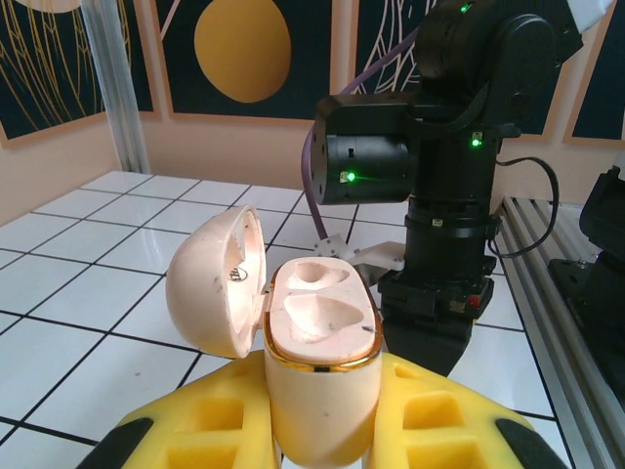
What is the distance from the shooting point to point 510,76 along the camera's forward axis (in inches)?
8.12

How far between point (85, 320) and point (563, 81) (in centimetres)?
71.3

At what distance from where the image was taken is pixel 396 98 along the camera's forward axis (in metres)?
0.25

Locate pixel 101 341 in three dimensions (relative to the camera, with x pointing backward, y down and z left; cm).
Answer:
(-36.5, 10.0, 19.9)

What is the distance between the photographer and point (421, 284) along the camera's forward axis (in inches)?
10.52

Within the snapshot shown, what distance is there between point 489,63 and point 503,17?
2.4 centimetres

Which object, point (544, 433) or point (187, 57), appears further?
point (187, 57)

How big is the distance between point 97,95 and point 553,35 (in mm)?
750

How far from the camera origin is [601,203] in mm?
354

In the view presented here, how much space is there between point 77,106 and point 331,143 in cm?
63.4

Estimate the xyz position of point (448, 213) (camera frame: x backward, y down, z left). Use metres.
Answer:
(-0.260, -0.016, -0.093)

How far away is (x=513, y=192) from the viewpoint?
2.197 feet

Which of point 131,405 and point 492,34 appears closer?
point 492,34

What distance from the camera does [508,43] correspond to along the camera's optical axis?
19.6 centimetres

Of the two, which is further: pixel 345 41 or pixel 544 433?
pixel 345 41

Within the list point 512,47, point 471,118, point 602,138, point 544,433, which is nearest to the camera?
point 512,47

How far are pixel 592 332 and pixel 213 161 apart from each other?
0.67 metres

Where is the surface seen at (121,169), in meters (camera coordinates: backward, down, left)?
(-0.796, -0.139, 0.392)

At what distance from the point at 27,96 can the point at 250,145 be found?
13.98 inches

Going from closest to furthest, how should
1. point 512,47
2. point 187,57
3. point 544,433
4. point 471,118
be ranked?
1. point 512,47
2. point 471,118
3. point 544,433
4. point 187,57

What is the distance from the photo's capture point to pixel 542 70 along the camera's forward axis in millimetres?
208

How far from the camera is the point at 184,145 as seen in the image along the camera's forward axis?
2.545ft

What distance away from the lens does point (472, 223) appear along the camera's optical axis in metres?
0.26
